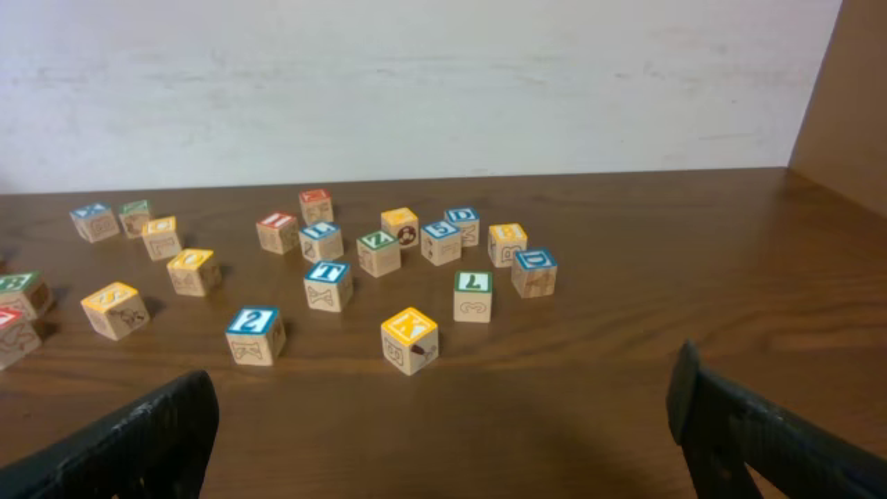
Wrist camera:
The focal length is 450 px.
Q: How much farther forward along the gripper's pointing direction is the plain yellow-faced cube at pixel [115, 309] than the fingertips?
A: roughly 218mm
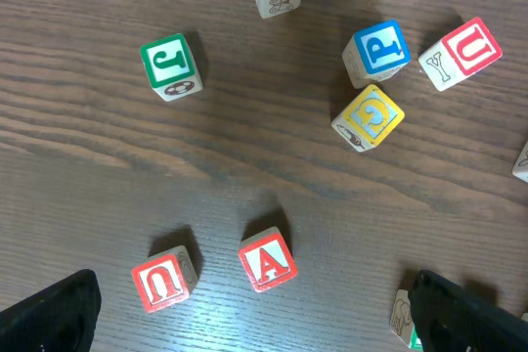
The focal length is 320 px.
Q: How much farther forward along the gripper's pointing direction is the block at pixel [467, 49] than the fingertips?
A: roughly 146mm
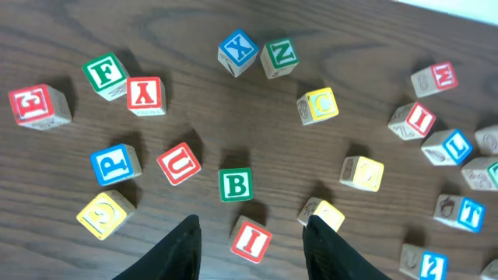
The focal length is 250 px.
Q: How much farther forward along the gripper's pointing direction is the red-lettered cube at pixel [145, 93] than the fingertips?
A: roughly 157mm
